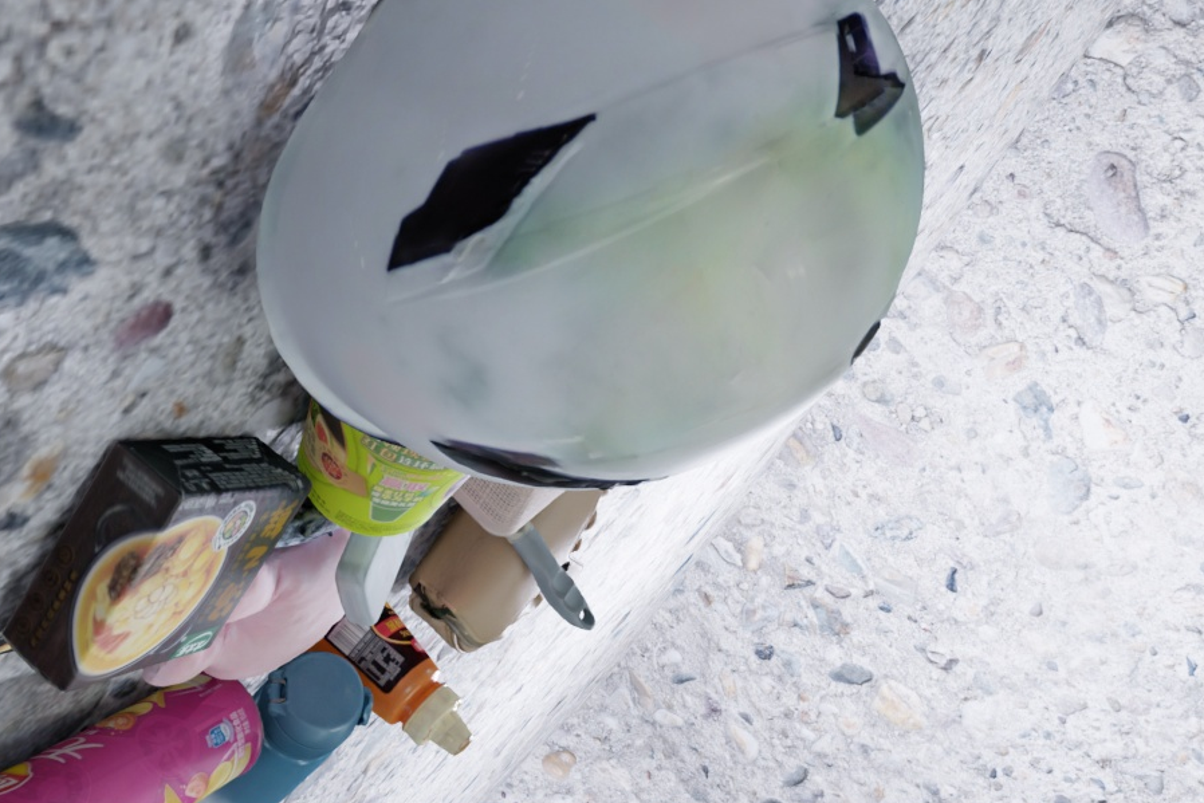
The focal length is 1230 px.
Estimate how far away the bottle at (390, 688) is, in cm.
80.2
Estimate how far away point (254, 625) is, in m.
0.666
